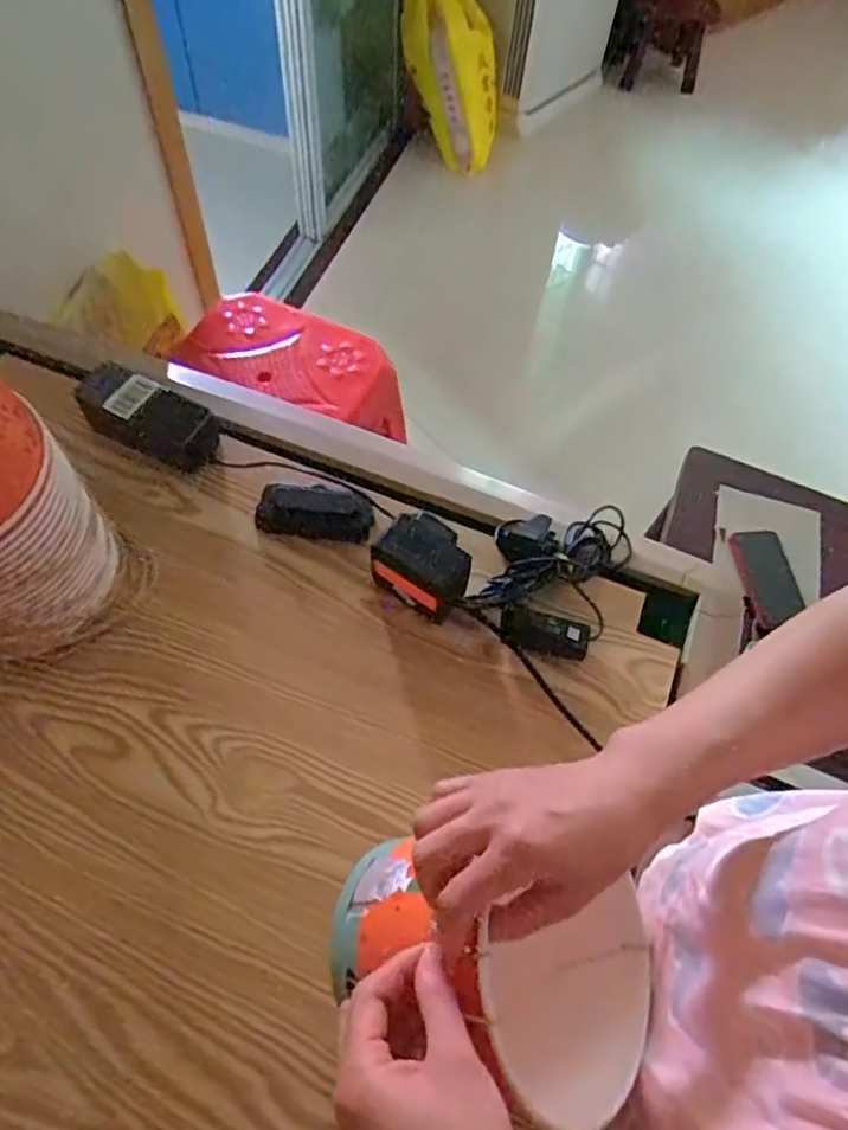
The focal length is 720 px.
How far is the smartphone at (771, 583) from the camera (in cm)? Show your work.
Edges: (744, 531), (781, 625)
Real span parallel to the image plane ≈ 14.6 cm
Span in the image = √((781 - 744)² + (625 - 531)²) = 101 px
Distance from the camera = focal length × real span / span in the image = 720 × 14.6 / 101 = 104.1 cm
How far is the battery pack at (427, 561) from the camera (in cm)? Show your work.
Edges: (379, 535), (465, 593)
Real span parallel to the image plane ≈ 9.0 cm
Span in the image = √((465 - 379)² + (593 - 535)²) = 104 px
Distance from the camera = focal length × real span / span in the image = 720 × 9.0 / 104 = 62.3 cm
